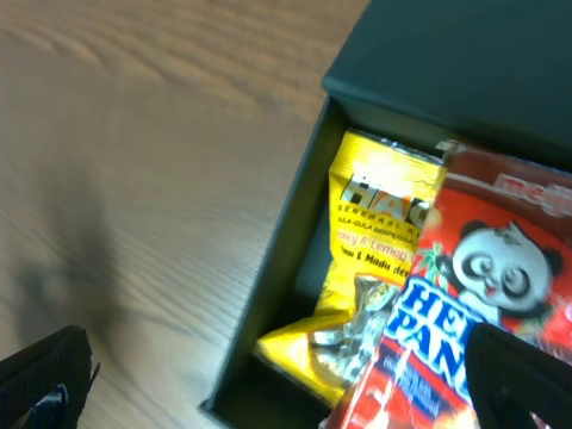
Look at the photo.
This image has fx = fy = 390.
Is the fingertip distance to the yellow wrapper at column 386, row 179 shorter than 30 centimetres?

Yes

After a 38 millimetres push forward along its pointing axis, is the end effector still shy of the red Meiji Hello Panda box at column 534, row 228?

Yes

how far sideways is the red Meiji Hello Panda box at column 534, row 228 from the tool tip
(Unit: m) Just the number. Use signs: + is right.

0.092

